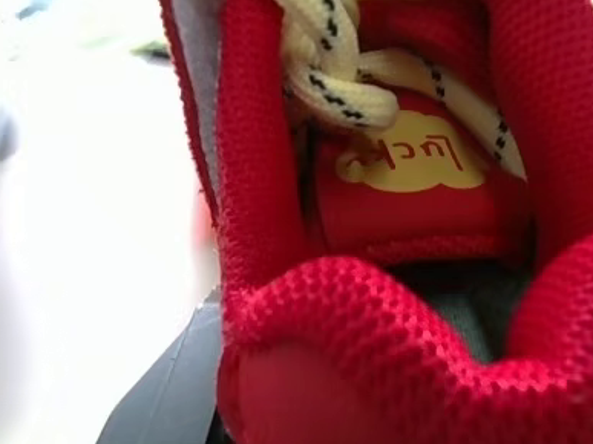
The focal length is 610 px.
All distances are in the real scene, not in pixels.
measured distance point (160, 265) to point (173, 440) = 0.267 metres
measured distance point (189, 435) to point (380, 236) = 0.031 metres
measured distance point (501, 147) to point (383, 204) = 0.016 metres
